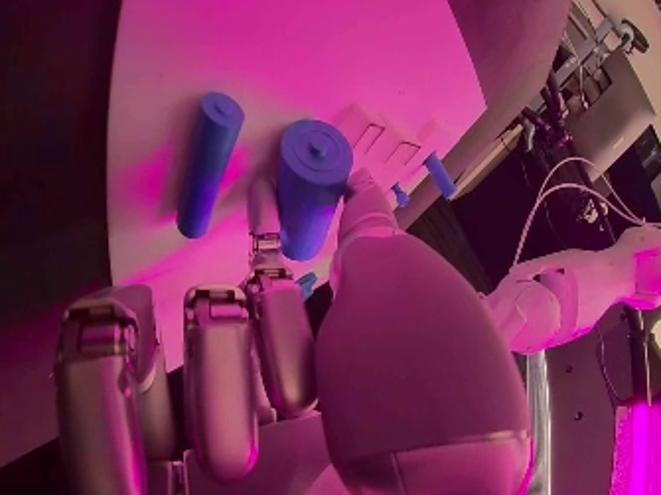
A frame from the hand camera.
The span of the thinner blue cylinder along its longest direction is 4.9cm.
